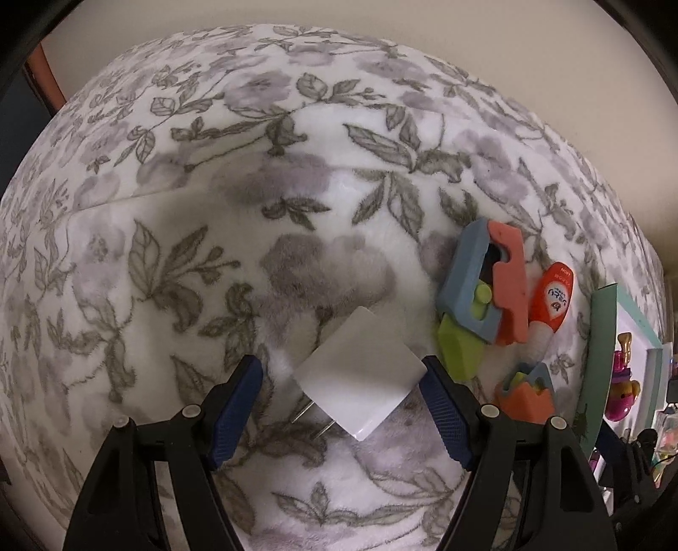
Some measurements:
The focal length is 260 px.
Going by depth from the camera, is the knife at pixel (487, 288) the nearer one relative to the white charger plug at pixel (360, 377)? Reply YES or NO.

NO

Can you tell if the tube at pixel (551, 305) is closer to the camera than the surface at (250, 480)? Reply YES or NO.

NO

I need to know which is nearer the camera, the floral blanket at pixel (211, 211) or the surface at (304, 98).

The floral blanket at pixel (211, 211) is closest.

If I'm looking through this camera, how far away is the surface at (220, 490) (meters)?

0.099 meters from the camera.

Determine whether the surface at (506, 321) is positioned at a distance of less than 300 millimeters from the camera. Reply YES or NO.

YES

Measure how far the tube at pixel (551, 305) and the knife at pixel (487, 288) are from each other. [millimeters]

The distance is about 57 millimeters.

